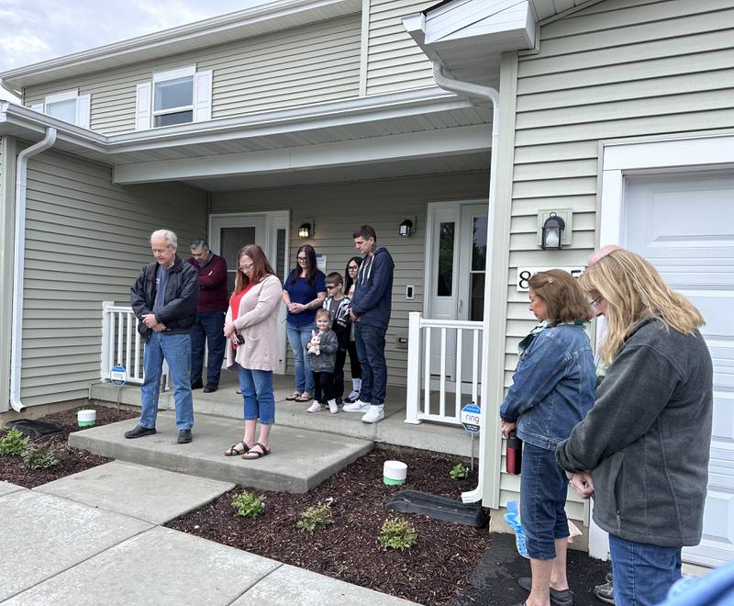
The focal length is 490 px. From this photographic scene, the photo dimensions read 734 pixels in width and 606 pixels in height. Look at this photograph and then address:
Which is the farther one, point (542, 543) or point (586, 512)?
point (586, 512)

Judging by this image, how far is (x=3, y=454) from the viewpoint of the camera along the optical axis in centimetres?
395

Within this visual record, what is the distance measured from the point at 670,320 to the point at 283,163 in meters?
4.24

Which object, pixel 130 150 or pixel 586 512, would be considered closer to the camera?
pixel 586 512

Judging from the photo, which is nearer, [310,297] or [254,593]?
[254,593]

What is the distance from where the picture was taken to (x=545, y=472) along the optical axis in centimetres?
197

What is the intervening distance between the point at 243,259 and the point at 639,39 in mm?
2755

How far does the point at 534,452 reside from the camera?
6.52 ft

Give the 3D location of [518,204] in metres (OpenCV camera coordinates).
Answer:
(0.90, -0.58, 2.88)

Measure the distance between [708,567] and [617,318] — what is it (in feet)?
6.37

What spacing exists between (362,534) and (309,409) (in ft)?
6.08

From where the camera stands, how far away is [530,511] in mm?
1995

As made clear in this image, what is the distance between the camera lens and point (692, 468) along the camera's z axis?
132cm

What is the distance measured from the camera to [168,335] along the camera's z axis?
3.93 m

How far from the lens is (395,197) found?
5.92 meters

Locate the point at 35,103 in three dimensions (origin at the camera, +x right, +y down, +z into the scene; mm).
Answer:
(-6044, -3637, 8898)

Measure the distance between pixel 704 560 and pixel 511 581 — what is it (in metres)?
1.03

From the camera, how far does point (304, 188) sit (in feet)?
21.1

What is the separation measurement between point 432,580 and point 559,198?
2134 millimetres

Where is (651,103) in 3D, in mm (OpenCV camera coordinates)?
(1516, -1062, 2598)

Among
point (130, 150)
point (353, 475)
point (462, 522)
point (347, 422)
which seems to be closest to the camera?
point (462, 522)

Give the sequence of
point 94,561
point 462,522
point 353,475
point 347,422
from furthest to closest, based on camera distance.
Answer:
1. point 347,422
2. point 353,475
3. point 462,522
4. point 94,561

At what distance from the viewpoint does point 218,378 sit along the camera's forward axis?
216 inches
